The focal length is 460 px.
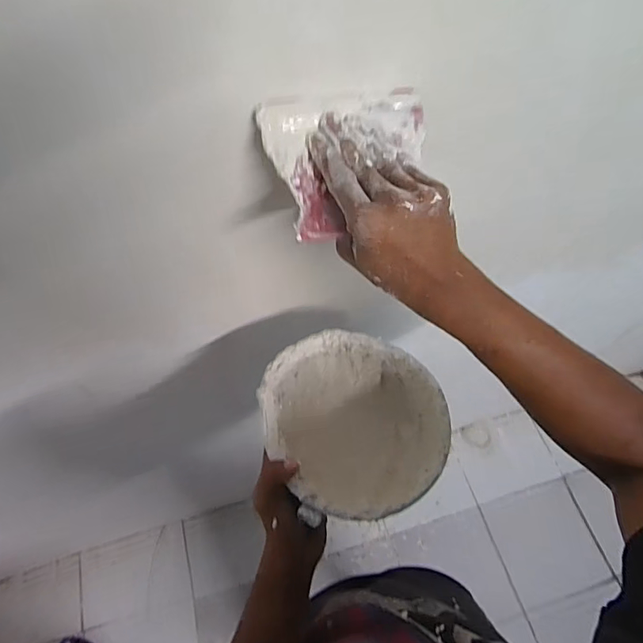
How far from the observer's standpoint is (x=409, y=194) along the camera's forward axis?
0.296 meters

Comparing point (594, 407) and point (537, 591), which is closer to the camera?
point (594, 407)

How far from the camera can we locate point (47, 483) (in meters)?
1.238

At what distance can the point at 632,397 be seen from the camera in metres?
0.352

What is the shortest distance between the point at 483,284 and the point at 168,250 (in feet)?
0.974

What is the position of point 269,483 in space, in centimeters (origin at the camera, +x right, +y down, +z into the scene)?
(-4.7, 14.6, 41.5)

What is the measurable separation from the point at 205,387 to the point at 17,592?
2.434 feet

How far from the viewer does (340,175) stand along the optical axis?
0.317 meters

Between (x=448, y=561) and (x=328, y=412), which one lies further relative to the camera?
(x=448, y=561)

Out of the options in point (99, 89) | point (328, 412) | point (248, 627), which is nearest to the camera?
point (99, 89)

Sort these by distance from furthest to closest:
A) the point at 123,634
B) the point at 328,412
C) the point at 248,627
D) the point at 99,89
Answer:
1. the point at 123,634
2. the point at 328,412
3. the point at 248,627
4. the point at 99,89

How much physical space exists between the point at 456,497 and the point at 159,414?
90.1 cm

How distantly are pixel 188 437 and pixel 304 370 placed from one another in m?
0.877

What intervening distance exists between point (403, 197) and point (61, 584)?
1476 mm

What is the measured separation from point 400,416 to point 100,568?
1.195m

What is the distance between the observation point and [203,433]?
1.303 meters

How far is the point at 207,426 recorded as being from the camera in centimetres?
130.4

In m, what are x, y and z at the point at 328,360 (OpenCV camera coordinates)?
(0.008, 0.046, 0.545)

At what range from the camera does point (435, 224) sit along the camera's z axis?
31.2cm

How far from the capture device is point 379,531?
1.355 m

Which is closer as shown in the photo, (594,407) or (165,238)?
(594,407)

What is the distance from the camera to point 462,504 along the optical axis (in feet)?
4.544

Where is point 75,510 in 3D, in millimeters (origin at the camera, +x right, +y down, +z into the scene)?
(-687, 527, 1288)
